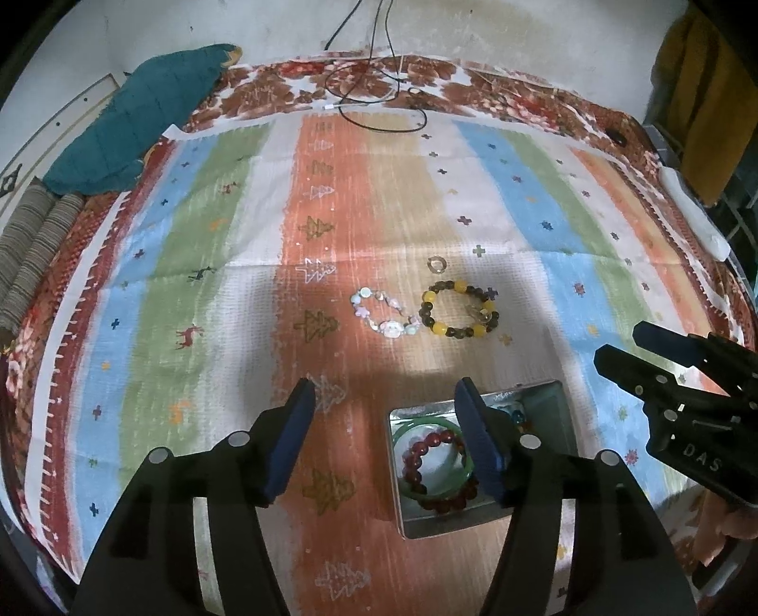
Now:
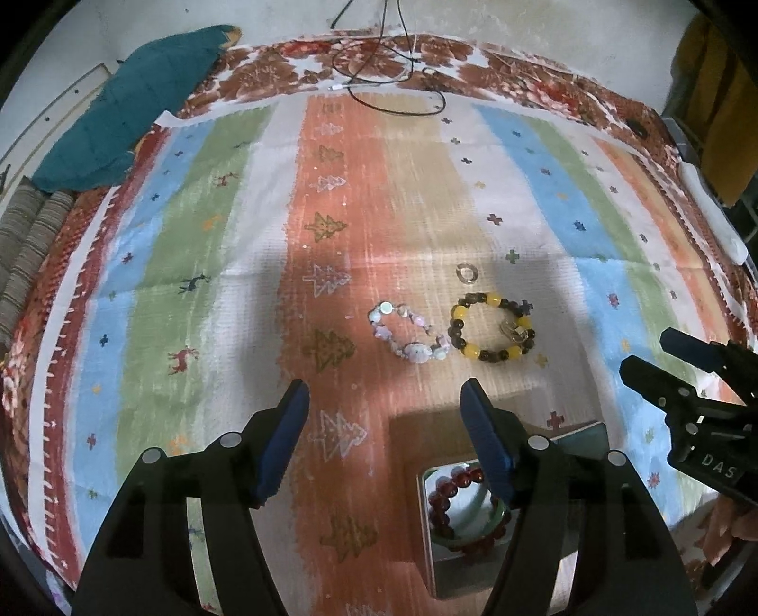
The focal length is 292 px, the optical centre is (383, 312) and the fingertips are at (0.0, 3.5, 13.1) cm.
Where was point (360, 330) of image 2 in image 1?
[342, 310]
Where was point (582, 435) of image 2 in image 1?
[541, 397]
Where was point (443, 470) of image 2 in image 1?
[415, 430]
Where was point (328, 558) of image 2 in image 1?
[309, 510]
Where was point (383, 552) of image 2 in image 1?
[360, 506]
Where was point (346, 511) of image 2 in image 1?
[326, 464]
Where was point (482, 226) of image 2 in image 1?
[452, 226]
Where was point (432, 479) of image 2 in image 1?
[405, 438]
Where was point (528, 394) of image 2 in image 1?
[493, 367]
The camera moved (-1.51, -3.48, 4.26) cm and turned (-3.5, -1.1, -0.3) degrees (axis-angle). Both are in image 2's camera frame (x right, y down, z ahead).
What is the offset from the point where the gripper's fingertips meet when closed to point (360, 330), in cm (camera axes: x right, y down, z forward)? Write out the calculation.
In image 1: (342, 310)
Lens distortion: small
Corrected for the turn = (342, 310) rotated by (3.5, 1.1, 0.3) degrees = (348, 292)
Parallax in y = 292 - 330 = -38 px
Pixels from centre = 292 - 312 = -20 px
Depth = (focal length * move down - pixels from centre * move ahead) / parallax = (292 * (-3.48) - (-20) * 4.26) / (-38) = (-1016.16 - (-85.2)) / (-38) = -930.96 / (-38) = 24.5 cm
Right of the camera = (x - centre x) * depth / focal length = (360 - 383) * 24.5 / 292 = -1.9 cm
Down from the camera = (y - centre y) * depth / focal length = (330 - 312) * 24.5 / 292 = 1.5 cm
Offset = (right, down, depth) - fingertips = (-1.9, 1.5, 24.5) - (0.0, 3.5, 13.1) = (-1.9, -2.0, 11.4) cm
Between the fingers? no
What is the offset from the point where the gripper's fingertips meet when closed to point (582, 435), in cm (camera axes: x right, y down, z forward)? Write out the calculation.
In image 1: (541, 397)
Lens distortion: too large to triangulate
Depth by eye ~ 15.2 cm
Right of the camera ~ 13.6 cm
Down from the camera ~ 8.4 cm
Offset = (right, down, depth) - fingertips = (13.6, 8.4, 15.2) - (0.0, 3.5, 13.1) = (13.6, 4.9, 2.1) cm
Between the fingers? no
